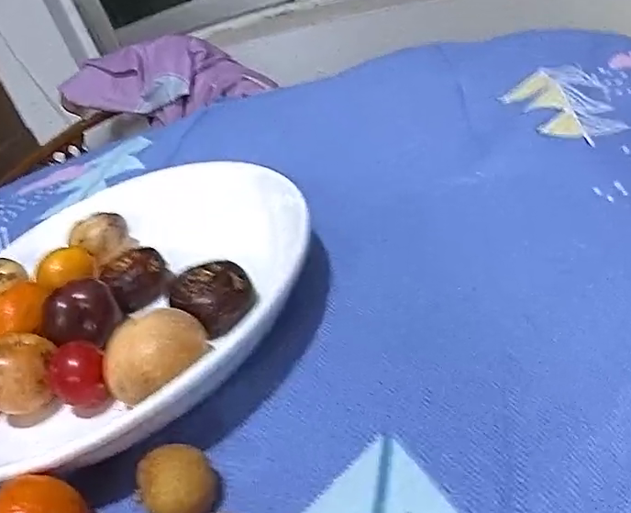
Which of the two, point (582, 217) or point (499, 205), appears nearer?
point (582, 217)

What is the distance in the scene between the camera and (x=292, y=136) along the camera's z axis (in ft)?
1.494

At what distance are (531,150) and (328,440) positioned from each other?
24.5 cm

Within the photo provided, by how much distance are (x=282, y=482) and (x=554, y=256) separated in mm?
169

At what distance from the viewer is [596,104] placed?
38.3cm

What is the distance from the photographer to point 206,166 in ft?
1.180

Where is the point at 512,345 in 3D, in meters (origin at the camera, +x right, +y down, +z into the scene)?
(0.081, 0.032, 0.220)

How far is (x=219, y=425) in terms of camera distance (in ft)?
0.714

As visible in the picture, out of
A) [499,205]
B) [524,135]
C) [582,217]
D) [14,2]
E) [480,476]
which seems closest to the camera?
[480,476]

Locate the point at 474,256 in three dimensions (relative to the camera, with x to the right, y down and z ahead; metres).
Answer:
(0.079, -0.003, 0.274)

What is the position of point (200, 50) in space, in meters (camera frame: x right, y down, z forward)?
(-0.203, -0.415, 1.057)

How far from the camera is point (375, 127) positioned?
1.420 feet

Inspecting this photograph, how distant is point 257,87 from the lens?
0.960m

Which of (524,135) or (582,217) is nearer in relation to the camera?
(582,217)

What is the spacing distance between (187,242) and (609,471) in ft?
0.864

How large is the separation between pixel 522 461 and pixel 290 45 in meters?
1.275

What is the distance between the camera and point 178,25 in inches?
55.32

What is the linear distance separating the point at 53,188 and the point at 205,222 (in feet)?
0.905

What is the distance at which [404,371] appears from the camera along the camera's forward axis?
0.725 ft

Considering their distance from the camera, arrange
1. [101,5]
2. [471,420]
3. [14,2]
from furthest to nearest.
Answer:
1. [101,5]
2. [14,2]
3. [471,420]

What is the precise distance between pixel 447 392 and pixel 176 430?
11.1 centimetres

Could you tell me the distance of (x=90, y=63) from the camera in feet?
3.673

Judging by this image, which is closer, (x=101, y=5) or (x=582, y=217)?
(x=582, y=217)
